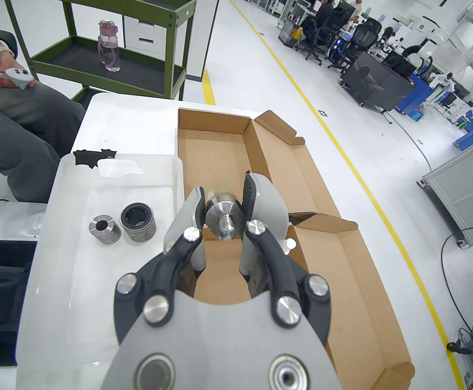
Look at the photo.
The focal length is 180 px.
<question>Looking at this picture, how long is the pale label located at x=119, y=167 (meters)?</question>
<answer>0.075 m</answer>
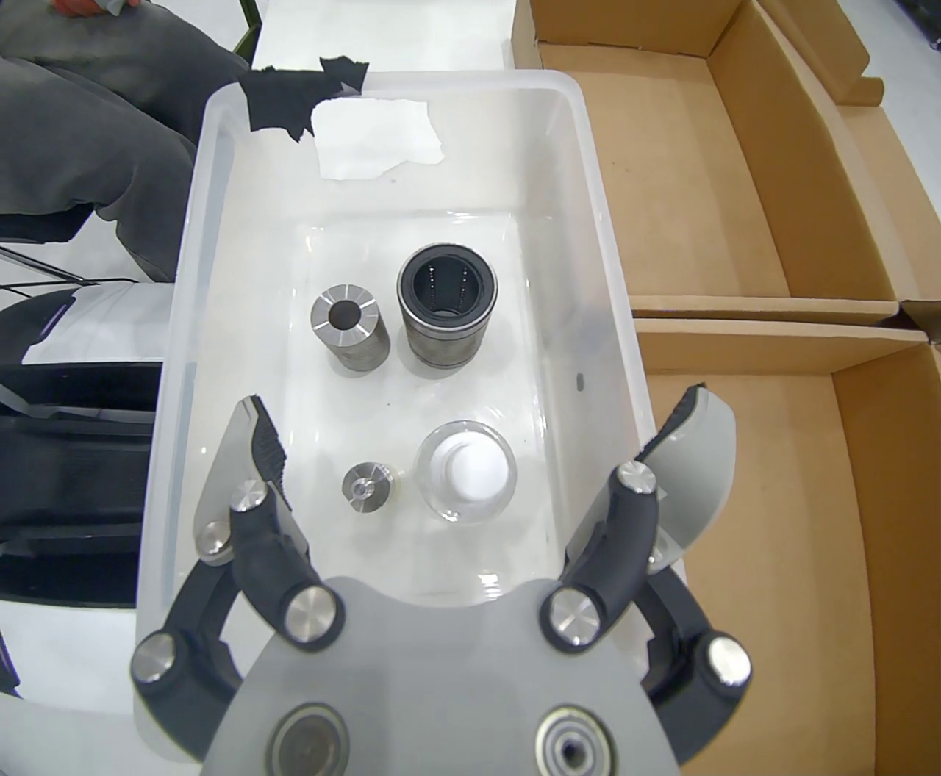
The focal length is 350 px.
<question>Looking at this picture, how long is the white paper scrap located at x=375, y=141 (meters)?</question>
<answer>0.072 m</answer>
